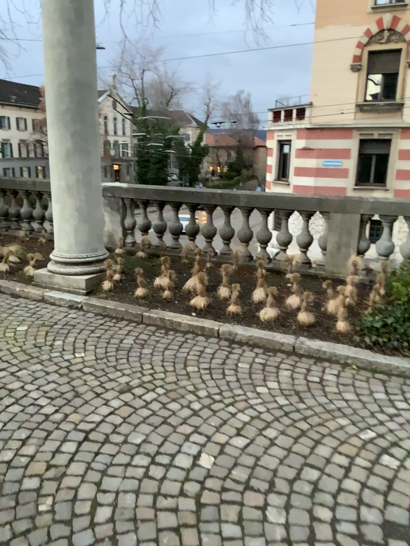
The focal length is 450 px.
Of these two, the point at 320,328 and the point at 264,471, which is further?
the point at 320,328

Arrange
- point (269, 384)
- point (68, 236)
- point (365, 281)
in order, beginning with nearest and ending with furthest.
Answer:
point (269, 384) → point (365, 281) → point (68, 236)

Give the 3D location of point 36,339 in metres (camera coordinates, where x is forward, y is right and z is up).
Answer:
(3.81, -1.42, -0.61)

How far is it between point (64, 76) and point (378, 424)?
4.16 metres

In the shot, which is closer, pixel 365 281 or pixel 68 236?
pixel 365 281

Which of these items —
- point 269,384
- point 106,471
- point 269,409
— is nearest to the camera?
point 106,471

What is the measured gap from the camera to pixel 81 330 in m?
4.03

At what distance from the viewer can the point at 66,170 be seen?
476 centimetres

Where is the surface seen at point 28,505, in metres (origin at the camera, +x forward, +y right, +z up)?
(2.05, -0.80, -1.08)

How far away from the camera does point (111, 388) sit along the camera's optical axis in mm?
3076

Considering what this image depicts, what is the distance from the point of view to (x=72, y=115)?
4.62 metres

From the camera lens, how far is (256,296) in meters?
4.55

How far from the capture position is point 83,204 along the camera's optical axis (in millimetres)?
4852

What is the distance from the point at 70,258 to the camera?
496 centimetres

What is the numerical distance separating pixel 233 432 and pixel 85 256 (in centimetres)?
299

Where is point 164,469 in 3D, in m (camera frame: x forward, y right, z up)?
(2.31, -0.20, -1.04)

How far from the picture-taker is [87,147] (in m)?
4.73

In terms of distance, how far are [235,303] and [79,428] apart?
7.12ft

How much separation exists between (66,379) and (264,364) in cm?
147

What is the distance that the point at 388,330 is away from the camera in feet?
11.8

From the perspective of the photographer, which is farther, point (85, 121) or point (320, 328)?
point (85, 121)

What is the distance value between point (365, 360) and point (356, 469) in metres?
1.33

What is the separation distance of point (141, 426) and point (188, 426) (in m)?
0.28
